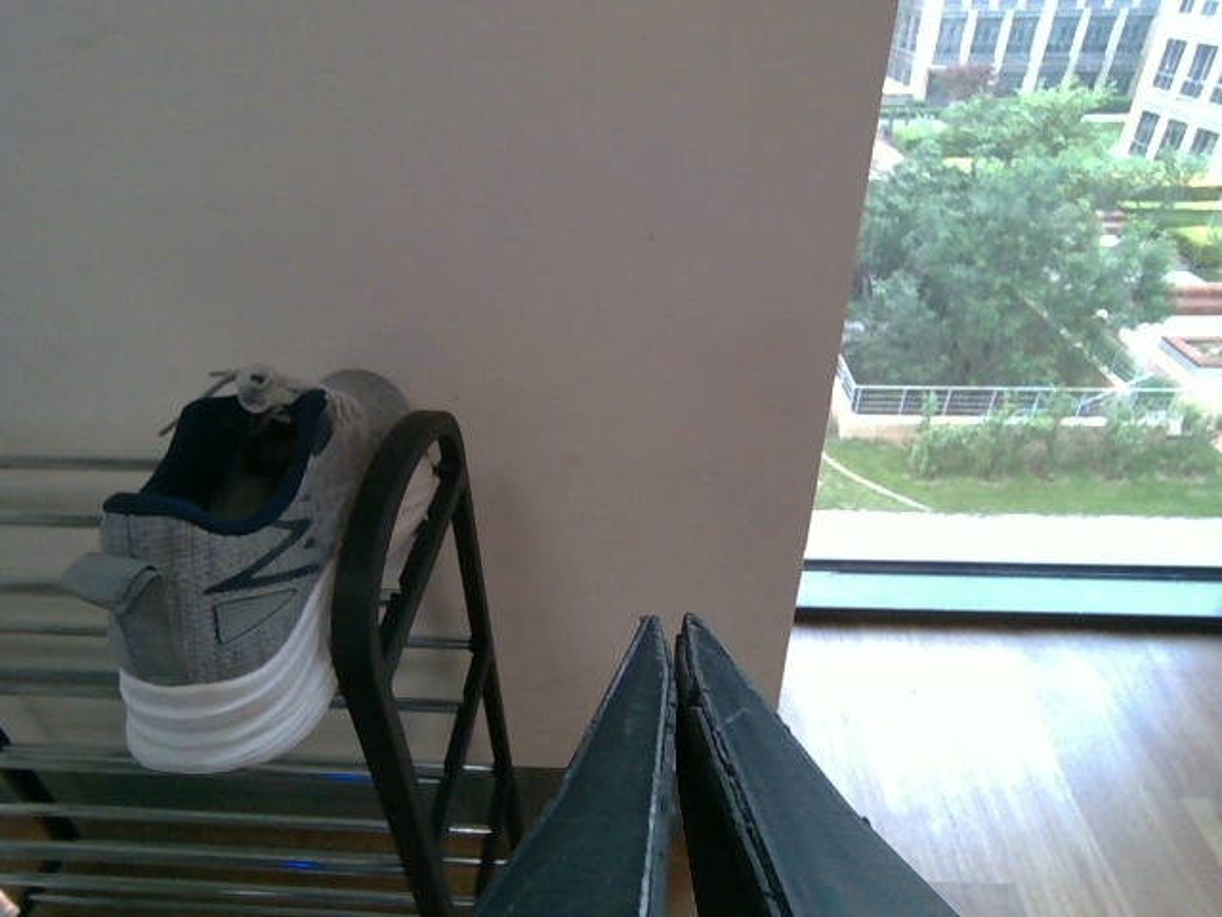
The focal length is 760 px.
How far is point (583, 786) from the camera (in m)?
0.068
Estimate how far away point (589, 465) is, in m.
0.502
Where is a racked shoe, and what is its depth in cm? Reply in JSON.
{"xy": [214, 568], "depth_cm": 24.4}
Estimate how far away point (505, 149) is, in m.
0.409
